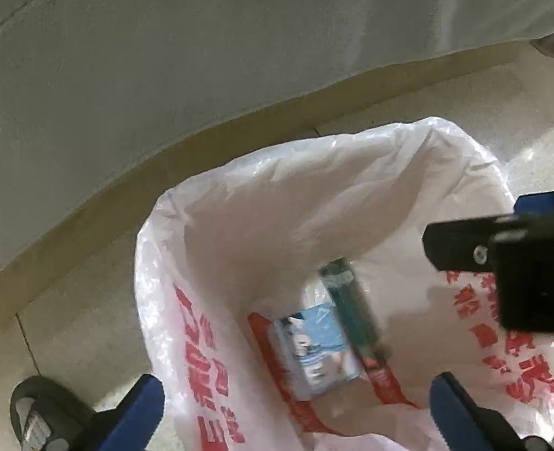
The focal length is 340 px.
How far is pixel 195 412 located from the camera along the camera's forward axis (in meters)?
0.14

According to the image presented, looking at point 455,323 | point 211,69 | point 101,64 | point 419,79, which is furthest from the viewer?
point 419,79

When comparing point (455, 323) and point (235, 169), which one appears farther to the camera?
point (455, 323)

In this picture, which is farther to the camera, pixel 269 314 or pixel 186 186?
pixel 269 314

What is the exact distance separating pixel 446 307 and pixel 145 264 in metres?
0.24

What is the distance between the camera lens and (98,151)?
0.16 m

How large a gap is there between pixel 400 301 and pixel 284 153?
0.22m

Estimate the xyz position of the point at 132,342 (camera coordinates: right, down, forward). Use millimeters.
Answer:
(-173, 131, 353)

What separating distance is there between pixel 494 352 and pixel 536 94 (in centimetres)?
63.4

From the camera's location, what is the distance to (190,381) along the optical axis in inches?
5.89

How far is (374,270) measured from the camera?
13.05 inches

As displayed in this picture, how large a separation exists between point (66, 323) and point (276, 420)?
29.5 cm

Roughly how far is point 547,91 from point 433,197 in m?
0.65

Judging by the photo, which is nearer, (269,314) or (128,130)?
(128,130)

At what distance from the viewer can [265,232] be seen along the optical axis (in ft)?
0.77

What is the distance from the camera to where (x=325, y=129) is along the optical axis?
0.45 m

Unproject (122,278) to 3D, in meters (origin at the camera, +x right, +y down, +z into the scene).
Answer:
(-0.190, 0.058, 0.378)

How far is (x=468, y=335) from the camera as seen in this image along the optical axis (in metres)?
0.23

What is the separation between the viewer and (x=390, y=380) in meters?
0.31

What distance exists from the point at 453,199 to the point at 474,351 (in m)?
0.13

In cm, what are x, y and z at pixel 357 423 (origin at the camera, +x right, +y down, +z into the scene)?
(7.6, 18.7, 27.4)

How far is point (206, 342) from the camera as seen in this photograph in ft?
0.67

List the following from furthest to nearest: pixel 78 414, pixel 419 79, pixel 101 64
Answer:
pixel 419 79 → pixel 78 414 → pixel 101 64
